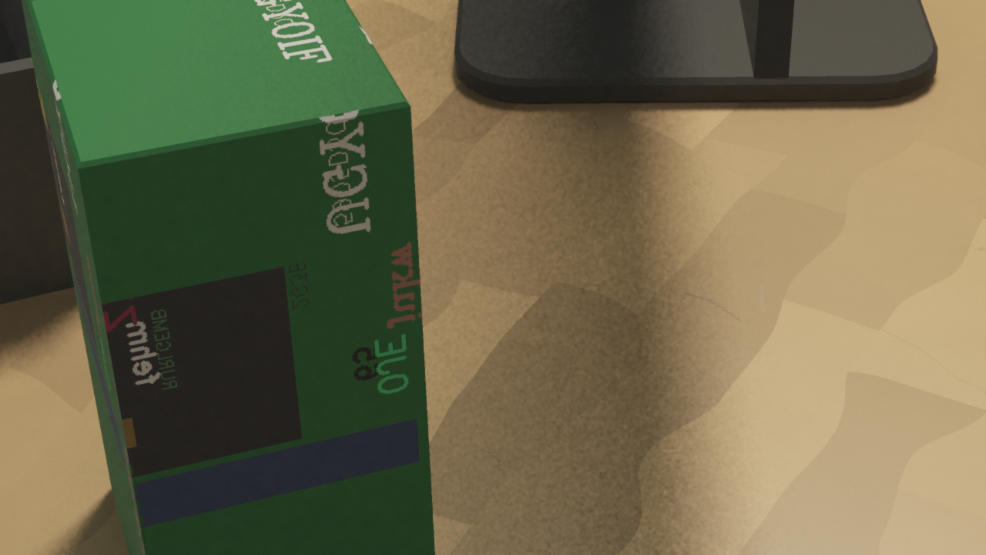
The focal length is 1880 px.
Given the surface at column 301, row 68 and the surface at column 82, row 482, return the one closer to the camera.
the surface at column 301, row 68

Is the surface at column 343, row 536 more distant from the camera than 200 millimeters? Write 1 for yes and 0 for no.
1

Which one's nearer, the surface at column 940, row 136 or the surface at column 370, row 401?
the surface at column 370, row 401

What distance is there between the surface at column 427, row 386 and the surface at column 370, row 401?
140 millimeters

